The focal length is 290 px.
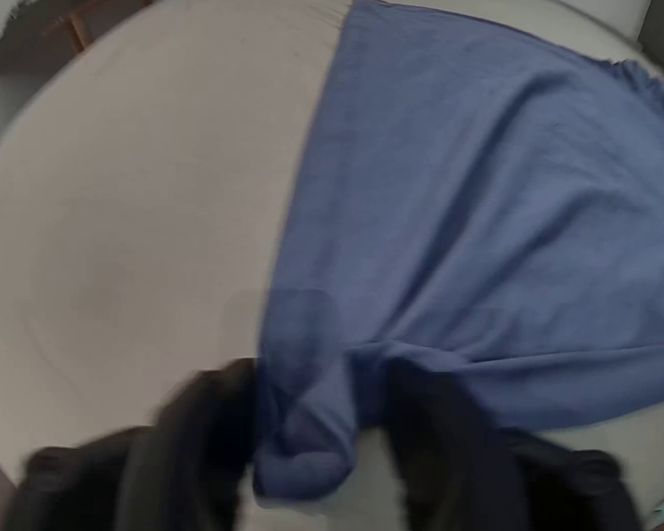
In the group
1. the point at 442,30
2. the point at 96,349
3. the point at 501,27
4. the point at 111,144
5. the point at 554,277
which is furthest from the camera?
the point at 501,27

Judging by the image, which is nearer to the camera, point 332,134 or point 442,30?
point 332,134

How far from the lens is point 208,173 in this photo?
0.540 ft

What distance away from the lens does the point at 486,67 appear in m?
0.22

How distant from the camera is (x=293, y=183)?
0.17 m

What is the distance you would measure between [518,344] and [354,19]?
1.273 feet

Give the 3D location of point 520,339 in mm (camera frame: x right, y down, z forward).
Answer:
(109, 45, 141)

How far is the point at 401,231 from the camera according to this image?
17.0 cm

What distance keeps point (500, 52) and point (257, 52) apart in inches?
11.21

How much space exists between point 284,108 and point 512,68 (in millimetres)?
255

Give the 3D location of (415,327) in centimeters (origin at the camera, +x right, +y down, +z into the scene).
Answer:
(4.4, 3.3, 14.6)

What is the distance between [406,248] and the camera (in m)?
0.16

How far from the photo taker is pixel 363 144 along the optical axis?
0.20m

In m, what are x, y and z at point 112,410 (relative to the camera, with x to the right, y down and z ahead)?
(-0.107, 0.075, 0.104)

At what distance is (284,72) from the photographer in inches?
8.45

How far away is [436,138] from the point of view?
204mm

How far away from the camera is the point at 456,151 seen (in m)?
0.19

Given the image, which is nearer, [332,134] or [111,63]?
[332,134]

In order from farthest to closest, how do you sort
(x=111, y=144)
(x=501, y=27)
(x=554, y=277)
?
(x=501, y=27) > (x=111, y=144) > (x=554, y=277)

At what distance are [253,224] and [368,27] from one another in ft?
0.96

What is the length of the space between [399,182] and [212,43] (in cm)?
30.1

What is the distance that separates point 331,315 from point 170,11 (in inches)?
28.44
